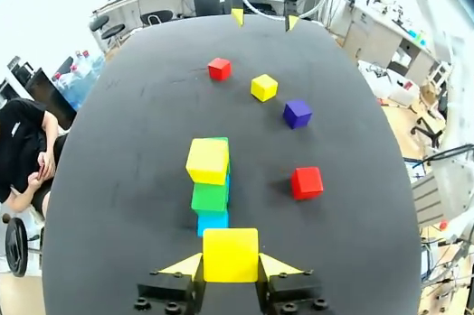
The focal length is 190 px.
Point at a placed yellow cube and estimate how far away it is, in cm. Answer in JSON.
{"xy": [206, 166], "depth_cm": 15.3}
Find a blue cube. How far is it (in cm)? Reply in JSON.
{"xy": [208, 220], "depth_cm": 19.5}
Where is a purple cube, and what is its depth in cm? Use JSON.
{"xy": [297, 112], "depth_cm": 24.6}
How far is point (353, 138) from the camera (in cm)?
26.4
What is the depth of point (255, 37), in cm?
38.5
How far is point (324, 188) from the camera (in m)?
0.24
